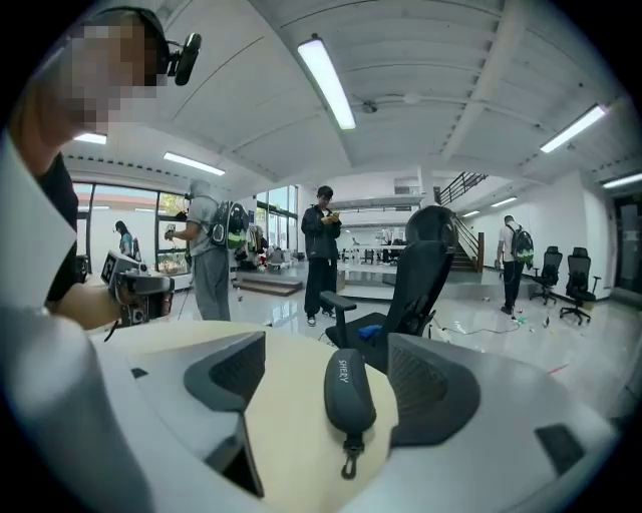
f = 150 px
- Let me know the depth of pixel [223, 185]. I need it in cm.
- 370.5cm.
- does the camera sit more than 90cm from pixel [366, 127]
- yep
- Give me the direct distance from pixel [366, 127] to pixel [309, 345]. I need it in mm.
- I get 2819mm.
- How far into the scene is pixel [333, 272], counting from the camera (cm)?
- Somewhere near 197.3cm.
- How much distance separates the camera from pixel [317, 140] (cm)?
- 222.1cm.
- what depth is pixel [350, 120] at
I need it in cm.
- Estimated at 140.2cm.
